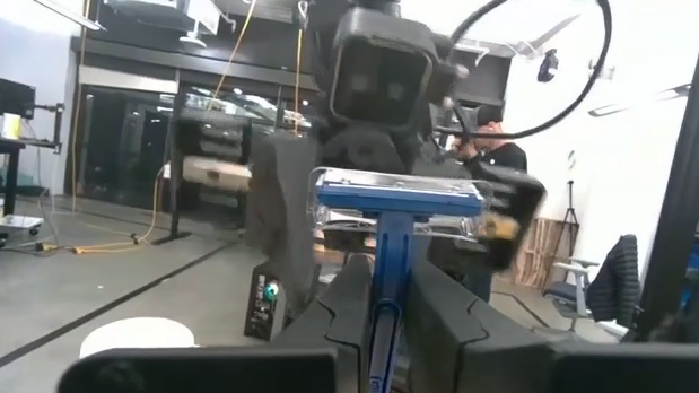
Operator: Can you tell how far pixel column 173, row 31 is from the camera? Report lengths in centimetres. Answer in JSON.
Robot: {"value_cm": 460.2}
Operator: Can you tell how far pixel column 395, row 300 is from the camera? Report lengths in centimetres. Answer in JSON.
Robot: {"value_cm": 9.1}
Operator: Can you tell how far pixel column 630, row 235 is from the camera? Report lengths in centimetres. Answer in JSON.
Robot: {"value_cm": 276.8}
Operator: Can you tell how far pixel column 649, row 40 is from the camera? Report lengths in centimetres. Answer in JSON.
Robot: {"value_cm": 330.7}
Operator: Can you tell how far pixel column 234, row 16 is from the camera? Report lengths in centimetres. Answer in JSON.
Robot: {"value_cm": 457.7}
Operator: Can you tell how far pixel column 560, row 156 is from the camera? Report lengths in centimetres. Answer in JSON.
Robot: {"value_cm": 419.0}
